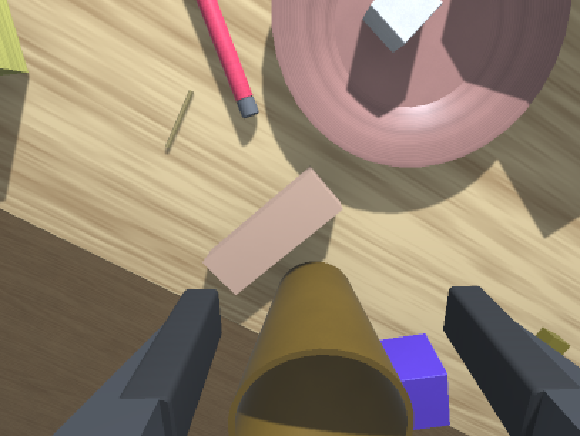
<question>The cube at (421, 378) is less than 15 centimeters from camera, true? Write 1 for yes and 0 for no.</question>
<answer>0</answer>
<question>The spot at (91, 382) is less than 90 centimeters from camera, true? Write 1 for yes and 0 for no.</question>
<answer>0</answer>
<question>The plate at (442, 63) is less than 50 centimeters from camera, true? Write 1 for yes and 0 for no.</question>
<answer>1</answer>
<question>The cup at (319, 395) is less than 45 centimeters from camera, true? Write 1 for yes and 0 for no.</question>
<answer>1</answer>
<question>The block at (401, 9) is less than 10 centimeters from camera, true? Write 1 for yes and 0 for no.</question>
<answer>0</answer>
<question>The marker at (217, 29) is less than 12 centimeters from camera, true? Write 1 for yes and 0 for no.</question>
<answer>0</answer>
